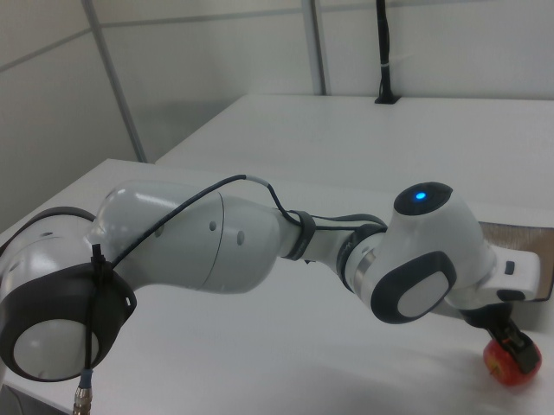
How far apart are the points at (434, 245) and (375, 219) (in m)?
0.140
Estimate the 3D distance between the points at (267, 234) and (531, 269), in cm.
35.0
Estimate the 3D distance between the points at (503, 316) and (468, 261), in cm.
12.4
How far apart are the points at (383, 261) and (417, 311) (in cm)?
7.3
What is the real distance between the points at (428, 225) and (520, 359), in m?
0.264
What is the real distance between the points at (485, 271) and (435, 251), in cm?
8.6
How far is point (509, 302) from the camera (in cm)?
71.4
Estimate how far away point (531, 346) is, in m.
0.705
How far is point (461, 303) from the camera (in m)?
0.694
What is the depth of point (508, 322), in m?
0.720
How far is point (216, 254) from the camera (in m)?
0.524
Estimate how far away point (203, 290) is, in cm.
55.2
